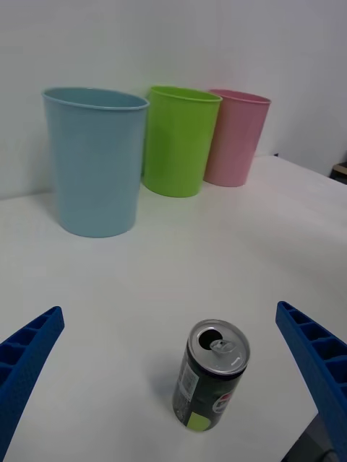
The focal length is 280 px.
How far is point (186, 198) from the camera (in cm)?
69.0
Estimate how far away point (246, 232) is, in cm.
59.1
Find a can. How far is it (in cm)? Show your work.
Position in the image: (210, 375)
Edges: (180, 368), (237, 383)
Apparent span = √((237 − 180)² + (383 − 368)²) = 59 px
Real span ≈ 4.9 cm
Distance from the camera = focal length × real span / apparent span = 280 × 4.9 / 59 = 23.3 cm
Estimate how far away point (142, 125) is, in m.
0.45
